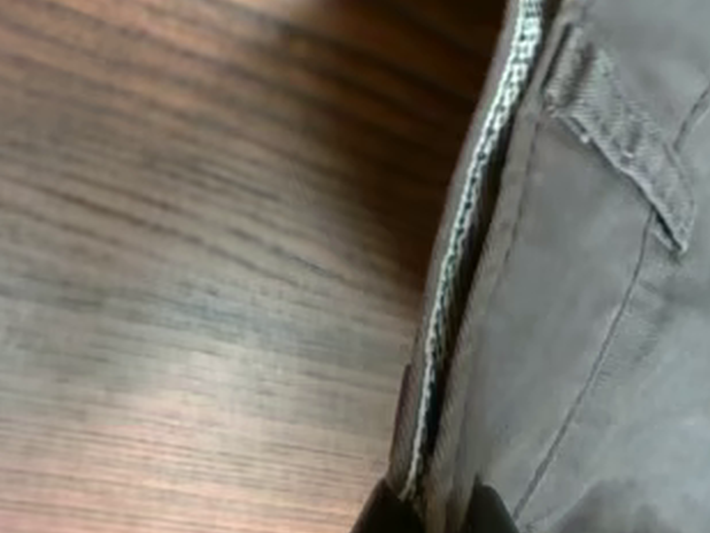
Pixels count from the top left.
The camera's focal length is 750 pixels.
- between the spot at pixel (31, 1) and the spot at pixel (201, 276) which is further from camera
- the spot at pixel (201, 276)
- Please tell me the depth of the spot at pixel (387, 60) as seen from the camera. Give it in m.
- 0.138 m
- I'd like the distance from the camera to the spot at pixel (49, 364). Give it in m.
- 0.157 m
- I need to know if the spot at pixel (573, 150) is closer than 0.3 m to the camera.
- yes
